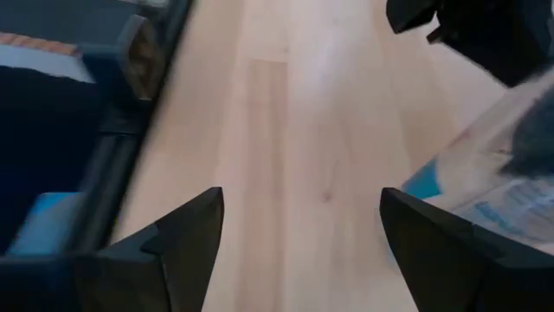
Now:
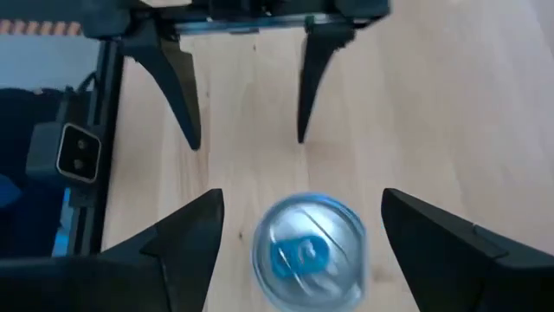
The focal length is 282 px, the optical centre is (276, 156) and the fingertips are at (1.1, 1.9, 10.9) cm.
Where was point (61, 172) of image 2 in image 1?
[128, 61]
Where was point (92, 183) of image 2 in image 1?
[144, 102]
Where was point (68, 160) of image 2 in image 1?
[132, 55]
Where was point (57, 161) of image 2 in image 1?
[128, 48]
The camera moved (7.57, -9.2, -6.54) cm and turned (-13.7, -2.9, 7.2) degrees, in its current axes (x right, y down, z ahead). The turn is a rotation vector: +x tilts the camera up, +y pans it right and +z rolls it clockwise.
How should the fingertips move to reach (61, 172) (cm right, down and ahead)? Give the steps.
In image 1: (128, 61)
Lens distortion: small
With the camera's turn undone = (128, 61) rotated by (13.7, 2.9, -7.2) degrees = (115, 3)
Disparity in y = 3 − 172 = -169 px
Pixels from centre = 3 − 156 = -153 px
Depth = (focal length × move down − pixels from centre × move ahead) ÷ disparity = (282 × (-9.2) − (-153) × (-6.54)) ÷ (-169) = (-2594.4 − 1000.62) ÷ (-169) = -3595.02 ÷ (-169) = 21.3 cm
Right of the camera ≈ -16.5 cm
Down from the camera ≈ 1.2 cm
From the fingertips = (right, down, depth) − fingertips = (-16.5, 1.2, 21.3) − (1.1, 1.9, 10.9) = (-17.6, -0.7, 10.4) cm
Between the fingers? no
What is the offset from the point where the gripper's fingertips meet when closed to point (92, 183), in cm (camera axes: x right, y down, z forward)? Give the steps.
In image 1: (144, 102)
Lens distortion: small
With the camera's turn undone = (144, 102) rotated by (13.7, 2.9, -7.2) degrees = (142, 47)
Disparity in y = 47 − 183 = -136 px
Pixels from centre = 47 − 156 = -109 px
Depth = (focal length × move down − pixels from centre × move ahead) ÷ disparity = (282 × (-9.2) − (-109) × (-6.54)) ÷ (-136) = (-2594.4 − 712.86) ÷ (-136) = -3307.26 ÷ (-136) = 24.3 cm
Right of the camera ≈ -16.1 cm
Down from the camera ≈ 2.4 cm
From the fingertips = (right, down, depth) − fingertips = (-16.1, 2.4, 24.3) − (1.1, 1.9, 10.9) = (-17.2, 0.5, 13.4) cm
Between the fingers? no
